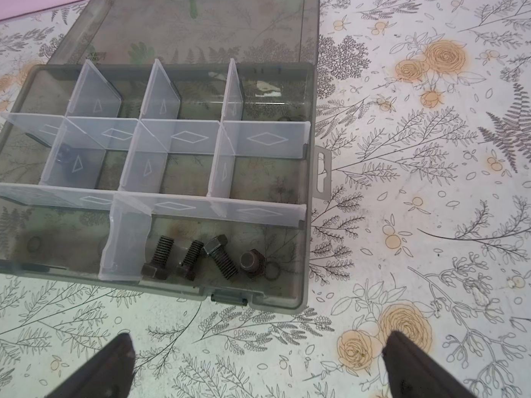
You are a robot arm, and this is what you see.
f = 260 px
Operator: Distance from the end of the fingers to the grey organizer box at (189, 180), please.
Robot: About 19.7 cm
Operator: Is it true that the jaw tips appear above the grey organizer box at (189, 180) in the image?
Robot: No
